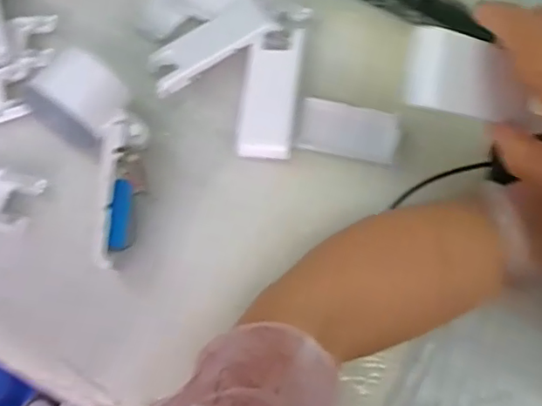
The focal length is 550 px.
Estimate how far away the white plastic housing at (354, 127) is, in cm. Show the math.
Opposite edges: (299, 121), (400, 141)
Real size ≈ 7.5 cm
Size in the image = sqrt((400 - 299)^2 + (141 - 121)^2) = 103 px
Depth = focal length * real size / size in the image = 550 * 7.5 / 103 = 40.0 cm
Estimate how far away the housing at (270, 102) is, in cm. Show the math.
Opposite edges: (294, 28), (277, 160)
Real size ≈ 9.7 cm
Size in the image = sqrt((294 - 277)^2 + (160 - 28)^2) = 133 px
Depth = focal length * real size / size in the image = 550 * 9.7 / 133 = 40.1 cm
